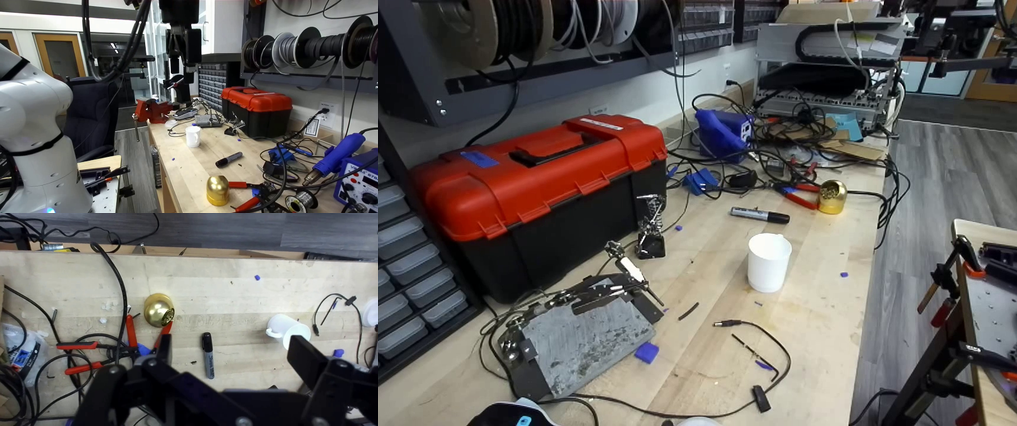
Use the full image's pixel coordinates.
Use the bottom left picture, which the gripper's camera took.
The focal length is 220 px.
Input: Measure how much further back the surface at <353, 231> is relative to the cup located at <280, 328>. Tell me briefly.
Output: The gap is 996 mm.
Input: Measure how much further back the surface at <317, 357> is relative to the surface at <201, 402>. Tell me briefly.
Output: The gap is 45 mm.
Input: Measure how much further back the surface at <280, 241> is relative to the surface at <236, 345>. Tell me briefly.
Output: The gap is 862 mm.
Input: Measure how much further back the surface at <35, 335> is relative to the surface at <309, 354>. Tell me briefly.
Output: The gap is 347 mm.
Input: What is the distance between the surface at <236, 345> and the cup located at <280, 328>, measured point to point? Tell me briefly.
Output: Straight line: 125 mm.
